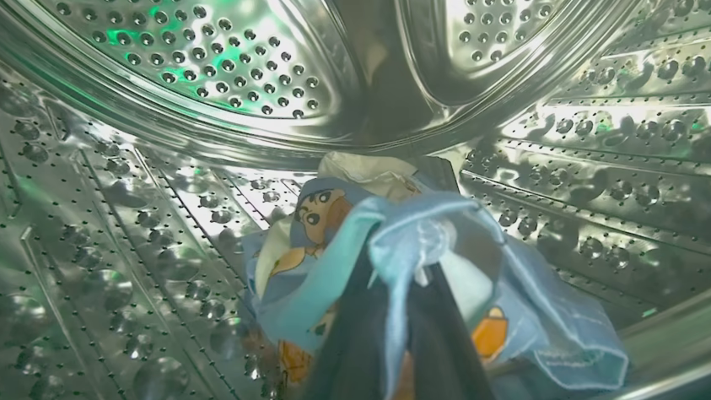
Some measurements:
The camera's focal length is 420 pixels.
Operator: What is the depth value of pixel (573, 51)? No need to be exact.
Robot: Close to 295 mm.
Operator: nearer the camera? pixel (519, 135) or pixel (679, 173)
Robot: I'd say pixel (679, 173).
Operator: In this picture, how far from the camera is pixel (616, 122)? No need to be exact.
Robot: Looks like 261 mm.
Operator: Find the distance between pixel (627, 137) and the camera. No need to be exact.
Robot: I'd estimate 249 mm.
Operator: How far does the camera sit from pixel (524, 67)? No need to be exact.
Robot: Looks like 318 mm.
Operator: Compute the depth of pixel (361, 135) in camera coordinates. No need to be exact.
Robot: Approximately 375 mm.
